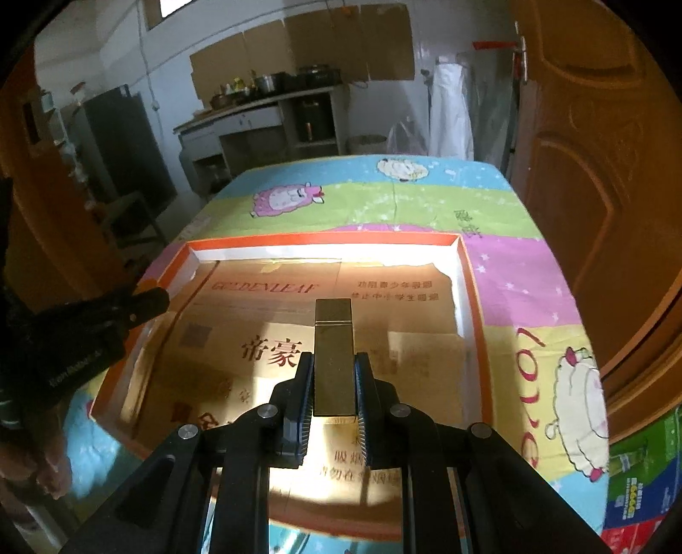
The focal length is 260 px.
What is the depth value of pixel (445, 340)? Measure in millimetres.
179 mm

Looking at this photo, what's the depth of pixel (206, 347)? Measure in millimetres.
201 mm

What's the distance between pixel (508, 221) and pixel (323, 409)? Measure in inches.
12.5 in

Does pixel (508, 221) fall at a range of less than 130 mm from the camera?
No

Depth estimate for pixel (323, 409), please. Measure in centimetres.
9.9 cm

